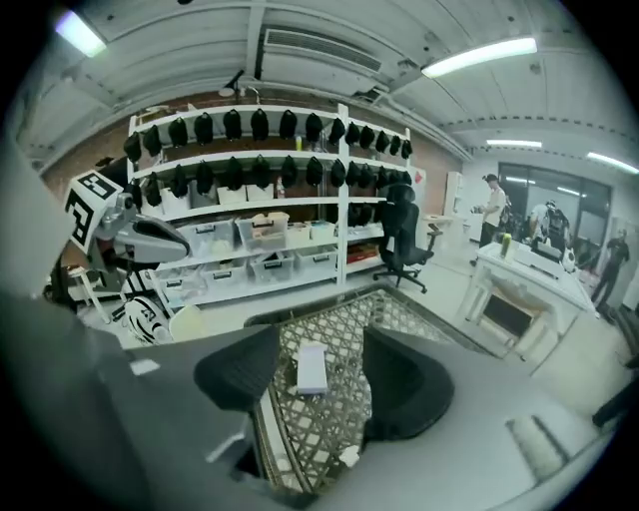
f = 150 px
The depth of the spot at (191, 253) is 1.085 m.
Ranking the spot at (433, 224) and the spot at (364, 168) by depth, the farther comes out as the spot at (433, 224).
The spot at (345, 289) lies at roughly 1.720 m from the camera.
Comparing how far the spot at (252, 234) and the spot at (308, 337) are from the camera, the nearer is the spot at (308, 337).
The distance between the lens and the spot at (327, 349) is 0.384 m.
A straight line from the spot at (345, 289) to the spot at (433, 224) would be 2.090 m long.
